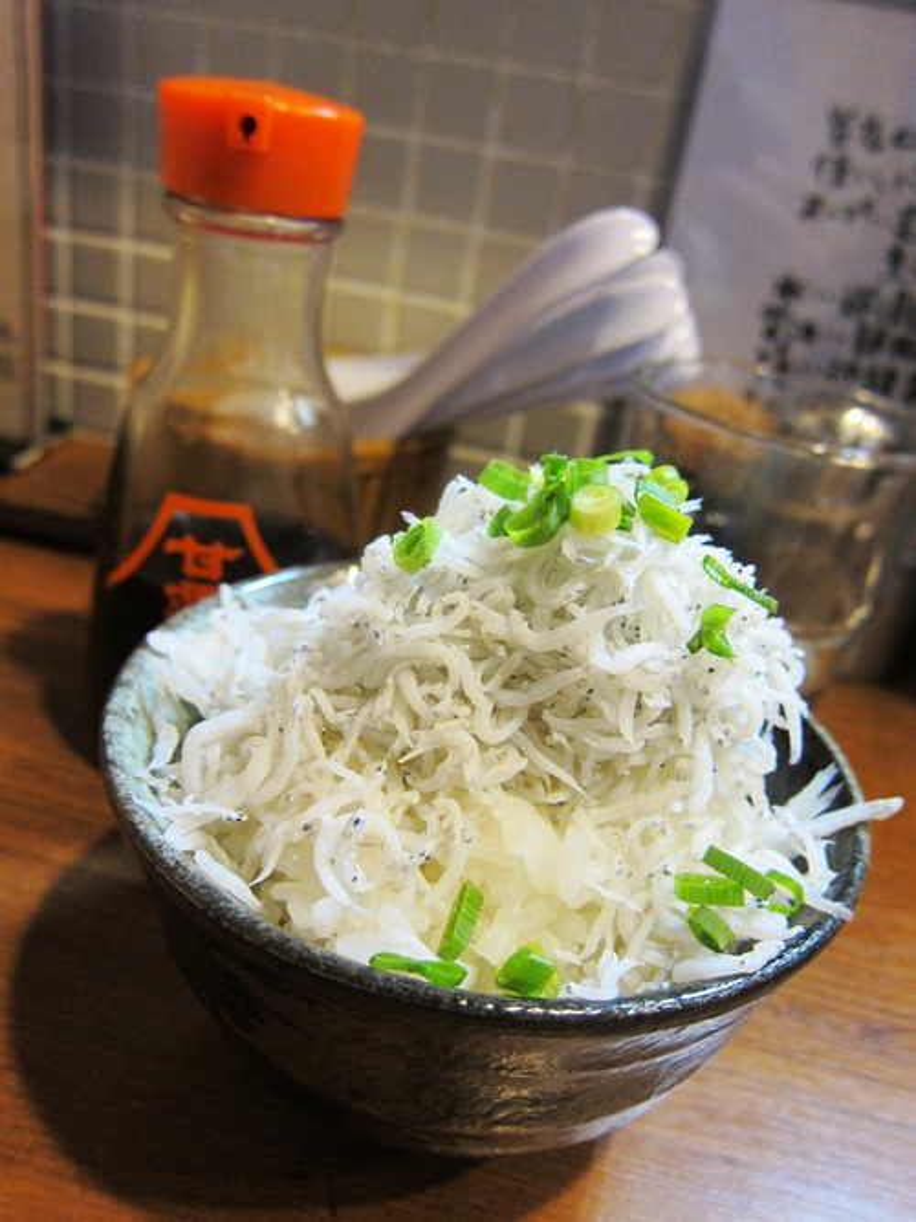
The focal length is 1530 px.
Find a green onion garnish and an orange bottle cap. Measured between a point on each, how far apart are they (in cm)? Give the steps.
Green onion garnish: at (420, 968), depth ≈ 22.2 cm
Orange bottle cap: at (257, 147), depth ≈ 28.7 cm
Gap across the image ≈ 14.3 cm
Depth gap = 28.7 - 22.2 = 6.5 cm
Total distance = sqrt(gap across the image^2 + depth gap^2) = sqrt(14.3^2 + 6.5^2) = 15.7 cm
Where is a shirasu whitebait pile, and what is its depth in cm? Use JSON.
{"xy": [499, 755], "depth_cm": 24.3}
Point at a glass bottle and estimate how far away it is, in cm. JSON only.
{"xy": [233, 363], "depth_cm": 34.2}
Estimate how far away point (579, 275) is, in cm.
37.0
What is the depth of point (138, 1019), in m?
0.275
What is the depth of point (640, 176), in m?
0.461
